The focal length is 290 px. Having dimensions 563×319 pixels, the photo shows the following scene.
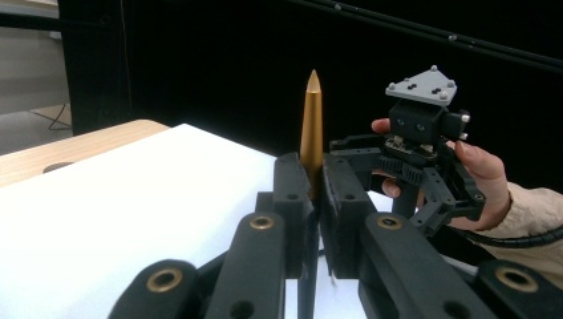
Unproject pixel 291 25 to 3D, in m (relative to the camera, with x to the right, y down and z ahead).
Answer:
(0.037, -0.519, 1.119)

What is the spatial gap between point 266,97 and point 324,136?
11.88 inches

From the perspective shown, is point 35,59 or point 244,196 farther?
point 35,59

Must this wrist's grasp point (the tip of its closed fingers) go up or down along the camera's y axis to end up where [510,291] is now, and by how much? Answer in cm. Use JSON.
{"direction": "down", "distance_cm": 1.7}

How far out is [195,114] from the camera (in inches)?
54.96

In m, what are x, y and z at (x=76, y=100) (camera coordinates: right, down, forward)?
(-0.853, -0.244, 1.184)

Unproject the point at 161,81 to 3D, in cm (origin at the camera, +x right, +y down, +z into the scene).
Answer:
(-59.0, -37.9, 140.3)

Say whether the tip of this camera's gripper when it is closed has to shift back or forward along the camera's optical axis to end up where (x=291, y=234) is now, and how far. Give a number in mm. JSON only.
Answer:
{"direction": "back", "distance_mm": 34}

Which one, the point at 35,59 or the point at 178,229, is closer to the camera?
the point at 178,229

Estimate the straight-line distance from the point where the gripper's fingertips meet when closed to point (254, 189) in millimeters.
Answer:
344

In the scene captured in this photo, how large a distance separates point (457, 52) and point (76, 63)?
4.645ft

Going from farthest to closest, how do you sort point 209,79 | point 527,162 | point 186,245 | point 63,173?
point 209,79 > point 527,162 > point 63,173 > point 186,245

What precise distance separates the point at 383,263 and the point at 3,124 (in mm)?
2025

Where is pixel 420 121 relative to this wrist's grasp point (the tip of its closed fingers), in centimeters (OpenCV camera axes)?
(11.4, -4.1, 14.3)

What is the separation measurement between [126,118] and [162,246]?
1.309 meters

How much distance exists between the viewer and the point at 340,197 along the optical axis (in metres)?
0.079

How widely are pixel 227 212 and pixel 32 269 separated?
0.199 meters

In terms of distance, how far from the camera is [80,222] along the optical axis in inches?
11.91

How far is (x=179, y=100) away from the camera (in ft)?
4.592

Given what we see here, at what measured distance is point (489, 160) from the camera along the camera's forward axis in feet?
0.827

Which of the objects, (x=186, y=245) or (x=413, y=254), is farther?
(x=186, y=245)

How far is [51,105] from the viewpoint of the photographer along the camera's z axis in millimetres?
1495

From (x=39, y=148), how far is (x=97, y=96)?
3.133 feet

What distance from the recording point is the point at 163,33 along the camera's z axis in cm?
132.5

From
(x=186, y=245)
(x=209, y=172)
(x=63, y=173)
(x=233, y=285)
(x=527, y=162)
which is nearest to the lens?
(x=233, y=285)

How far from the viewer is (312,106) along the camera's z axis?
0.309 ft

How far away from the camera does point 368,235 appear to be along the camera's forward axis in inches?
2.72
